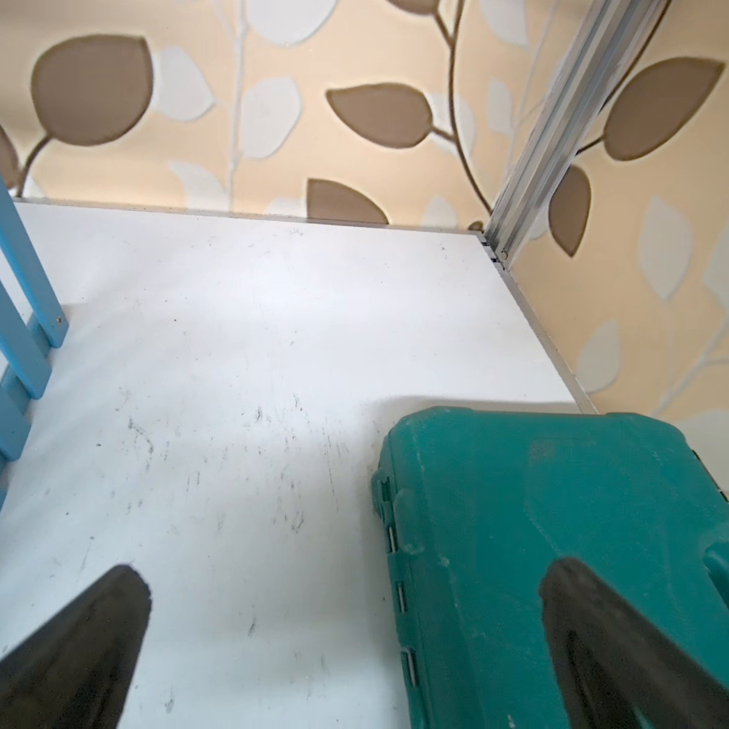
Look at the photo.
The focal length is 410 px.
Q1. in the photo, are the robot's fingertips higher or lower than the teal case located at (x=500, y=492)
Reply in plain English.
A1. The robot's fingertips are lower in the photo.

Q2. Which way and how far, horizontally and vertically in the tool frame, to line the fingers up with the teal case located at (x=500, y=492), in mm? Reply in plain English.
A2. The in-plane displacement from the gripper axis to the teal case located at (x=500, y=492) amounts to 79 millimetres right and 59 millimetres down.

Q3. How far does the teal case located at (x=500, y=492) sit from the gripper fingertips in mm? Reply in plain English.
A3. Right now, the teal case is 134 millimetres from the gripper tips.

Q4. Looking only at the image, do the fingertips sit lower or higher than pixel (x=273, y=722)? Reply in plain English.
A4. The fingertips are higher in the image.

